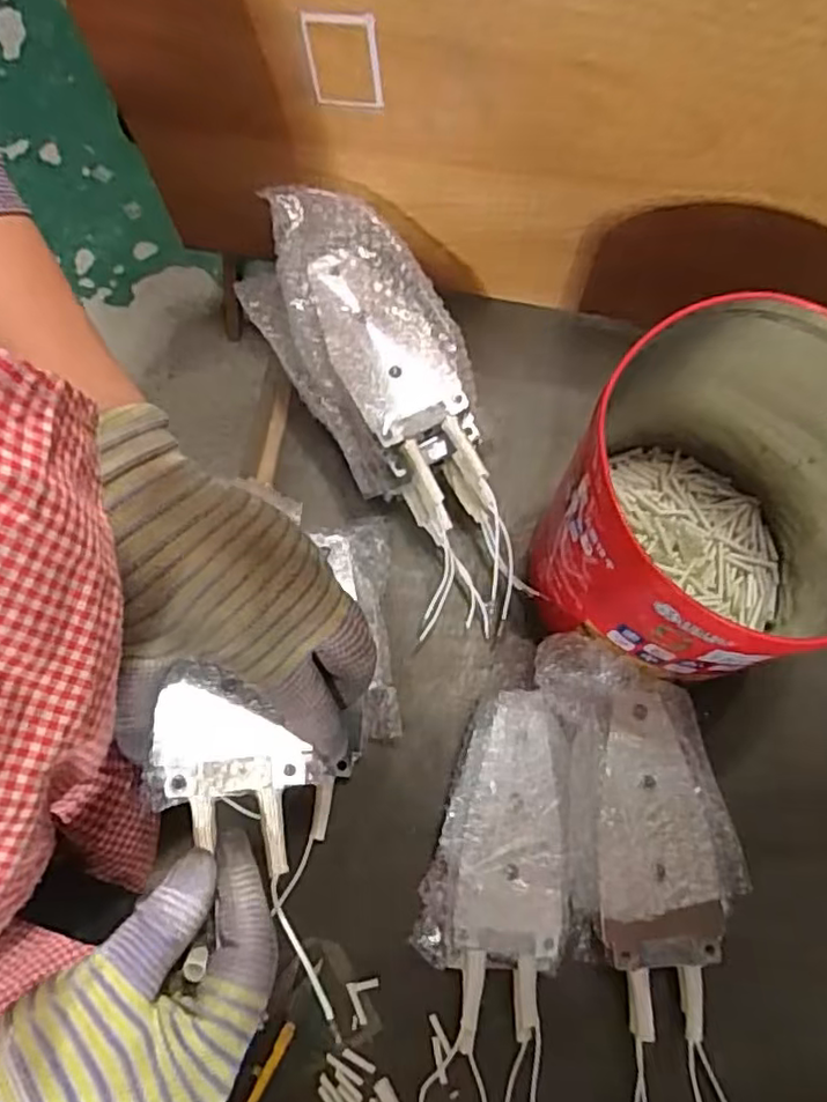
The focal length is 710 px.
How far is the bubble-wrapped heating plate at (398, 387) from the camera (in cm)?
42.6
